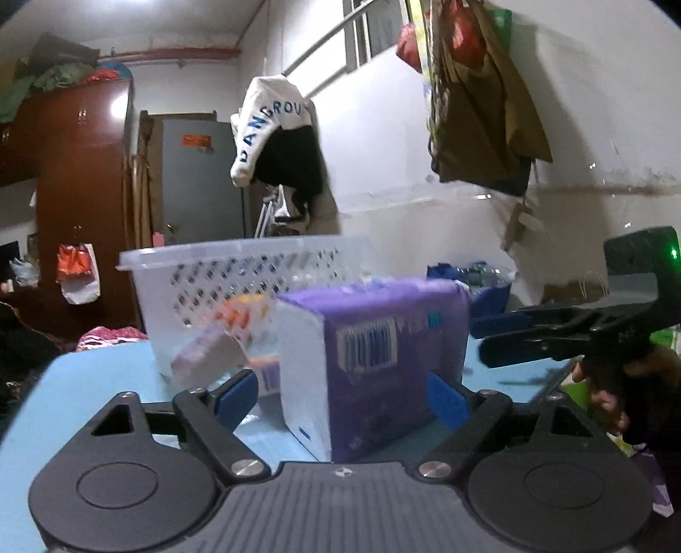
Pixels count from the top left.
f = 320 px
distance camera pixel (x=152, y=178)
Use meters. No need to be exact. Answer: 2.3 m
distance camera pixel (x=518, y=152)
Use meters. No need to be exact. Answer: 0.5 m
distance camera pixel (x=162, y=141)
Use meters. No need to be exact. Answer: 2.2 m
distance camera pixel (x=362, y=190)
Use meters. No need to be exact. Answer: 1.3 m
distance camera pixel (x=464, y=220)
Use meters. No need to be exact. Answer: 0.9 m
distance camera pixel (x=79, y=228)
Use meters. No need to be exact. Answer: 1.7 m
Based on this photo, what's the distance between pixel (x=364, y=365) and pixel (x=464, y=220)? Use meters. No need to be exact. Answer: 0.9 m
